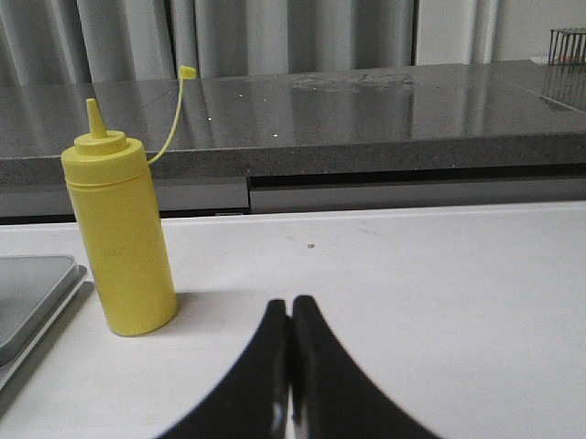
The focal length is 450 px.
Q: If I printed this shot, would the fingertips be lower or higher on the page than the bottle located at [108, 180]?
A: In the shot, the fingertips appear lower than the bottle located at [108, 180].
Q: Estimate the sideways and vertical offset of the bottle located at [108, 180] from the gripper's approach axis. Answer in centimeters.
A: You'd move 13.9 cm to the left and 2.7 cm down.
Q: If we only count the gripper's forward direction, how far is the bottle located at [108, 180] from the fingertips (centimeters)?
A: 22.2 cm more.
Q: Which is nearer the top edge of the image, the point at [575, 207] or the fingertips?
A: The point at [575, 207] is nearer the top of the image than the fingertips.
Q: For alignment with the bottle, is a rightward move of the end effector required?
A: No
